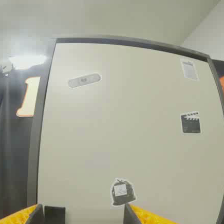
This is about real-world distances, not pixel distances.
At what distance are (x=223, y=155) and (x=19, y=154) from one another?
75.8 centimetres

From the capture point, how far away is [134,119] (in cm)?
22.9

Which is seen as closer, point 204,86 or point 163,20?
point 204,86

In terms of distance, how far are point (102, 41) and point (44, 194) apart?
0.298 m

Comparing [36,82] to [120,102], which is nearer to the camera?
[120,102]

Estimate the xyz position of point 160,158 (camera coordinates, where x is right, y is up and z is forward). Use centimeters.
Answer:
(6.7, -6.9, 21.2)

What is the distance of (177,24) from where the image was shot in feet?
4.812

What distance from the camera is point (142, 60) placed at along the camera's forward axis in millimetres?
276

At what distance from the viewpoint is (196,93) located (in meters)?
0.264

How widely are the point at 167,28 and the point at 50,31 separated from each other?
47.26 inches

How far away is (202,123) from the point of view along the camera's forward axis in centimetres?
24.2

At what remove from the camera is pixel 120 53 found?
277mm

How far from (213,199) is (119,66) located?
286 millimetres

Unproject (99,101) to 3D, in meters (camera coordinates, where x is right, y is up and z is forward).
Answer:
(-0.017, 0.018, 0.234)

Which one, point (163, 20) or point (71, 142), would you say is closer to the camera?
point (71, 142)

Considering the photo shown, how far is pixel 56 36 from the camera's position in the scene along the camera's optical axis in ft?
0.929

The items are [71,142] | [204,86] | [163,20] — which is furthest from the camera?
[163,20]

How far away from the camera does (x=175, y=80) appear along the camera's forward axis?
26.7 centimetres

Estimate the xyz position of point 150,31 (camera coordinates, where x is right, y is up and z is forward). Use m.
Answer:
(0.438, 1.021, 1.607)

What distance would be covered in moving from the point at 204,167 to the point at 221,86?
0.607 ft

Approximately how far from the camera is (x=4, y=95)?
2.604ft

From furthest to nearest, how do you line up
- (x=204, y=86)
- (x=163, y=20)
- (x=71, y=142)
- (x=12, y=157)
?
(x=163, y=20), (x=12, y=157), (x=204, y=86), (x=71, y=142)

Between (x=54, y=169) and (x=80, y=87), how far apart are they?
5.31 inches
